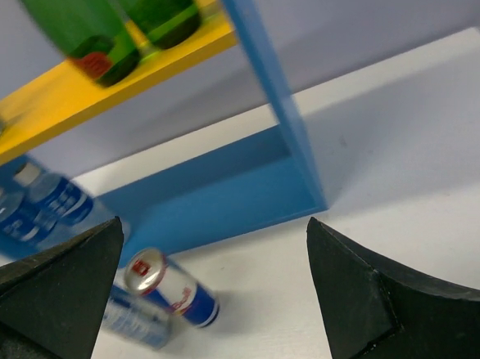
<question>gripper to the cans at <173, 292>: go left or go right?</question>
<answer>Left.</answer>
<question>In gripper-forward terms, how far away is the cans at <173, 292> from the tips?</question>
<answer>Approximately 5.6 centimetres.</answer>
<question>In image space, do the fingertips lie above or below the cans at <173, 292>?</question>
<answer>Above.</answer>
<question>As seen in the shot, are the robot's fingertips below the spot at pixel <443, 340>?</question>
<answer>No.</answer>
